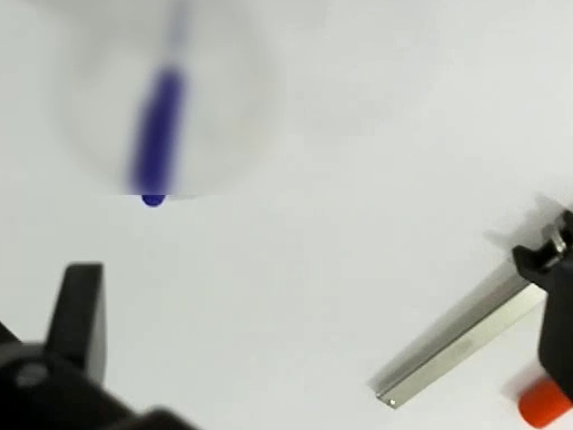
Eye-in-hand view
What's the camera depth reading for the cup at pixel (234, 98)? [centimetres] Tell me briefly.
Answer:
Roughly 44.3 centimetres from the viewpoint.
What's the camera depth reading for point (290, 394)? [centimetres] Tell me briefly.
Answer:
Roughly 56.8 centimetres from the viewpoint.
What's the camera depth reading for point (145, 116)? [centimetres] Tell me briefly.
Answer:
Roughly 44.2 centimetres from the viewpoint.
